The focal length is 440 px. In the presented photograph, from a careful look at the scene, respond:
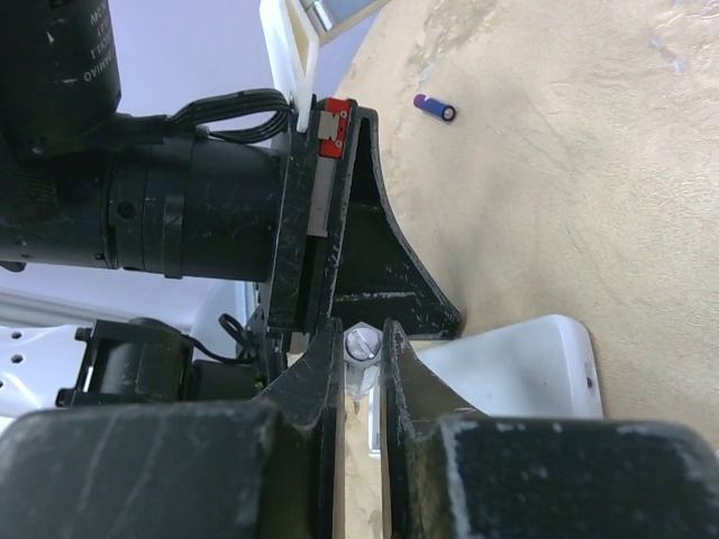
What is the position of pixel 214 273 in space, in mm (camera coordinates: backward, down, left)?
(-172, -1, 60)

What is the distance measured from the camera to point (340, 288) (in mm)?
190

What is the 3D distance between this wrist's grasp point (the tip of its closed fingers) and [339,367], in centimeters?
4.6

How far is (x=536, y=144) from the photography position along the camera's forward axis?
22.1 centimetres

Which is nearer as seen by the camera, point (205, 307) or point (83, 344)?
point (83, 344)

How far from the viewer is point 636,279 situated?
163mm

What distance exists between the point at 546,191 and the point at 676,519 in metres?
0.20

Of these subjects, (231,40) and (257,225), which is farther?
(231,40)

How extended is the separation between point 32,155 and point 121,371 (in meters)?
0.23

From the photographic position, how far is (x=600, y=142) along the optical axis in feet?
0.63

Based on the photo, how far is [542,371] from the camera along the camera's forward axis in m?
0.17

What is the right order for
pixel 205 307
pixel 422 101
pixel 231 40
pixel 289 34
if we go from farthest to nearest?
pixel 205 307, pixel 231 40, pixel 422 101, pixel 289 34

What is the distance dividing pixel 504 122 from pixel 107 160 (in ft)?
0.64

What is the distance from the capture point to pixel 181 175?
15.3 centimetres

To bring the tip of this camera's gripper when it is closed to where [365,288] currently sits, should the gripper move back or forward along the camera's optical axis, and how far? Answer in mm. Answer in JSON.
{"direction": "forward", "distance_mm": 46}

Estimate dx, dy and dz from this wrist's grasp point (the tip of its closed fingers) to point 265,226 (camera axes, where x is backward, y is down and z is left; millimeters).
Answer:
(-14, -36, 36)

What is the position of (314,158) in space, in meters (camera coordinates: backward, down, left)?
(-0.153, -0.041, 0.019)

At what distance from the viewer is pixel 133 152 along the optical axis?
0.15 m

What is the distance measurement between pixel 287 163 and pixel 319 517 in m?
0.12

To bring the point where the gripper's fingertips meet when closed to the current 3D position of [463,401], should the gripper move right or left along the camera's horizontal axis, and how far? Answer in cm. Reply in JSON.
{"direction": "right", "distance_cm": 1.9}

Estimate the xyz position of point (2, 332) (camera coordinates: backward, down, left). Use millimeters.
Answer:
(-296, 38, 248)

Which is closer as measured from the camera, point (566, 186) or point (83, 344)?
point (566, 186)

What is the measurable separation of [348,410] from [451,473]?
274mm

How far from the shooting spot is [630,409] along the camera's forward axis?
0.15 meters

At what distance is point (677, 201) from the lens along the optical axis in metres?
0.16

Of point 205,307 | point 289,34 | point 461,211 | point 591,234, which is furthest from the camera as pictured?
point 205,307

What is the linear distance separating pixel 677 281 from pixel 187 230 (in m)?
0.17
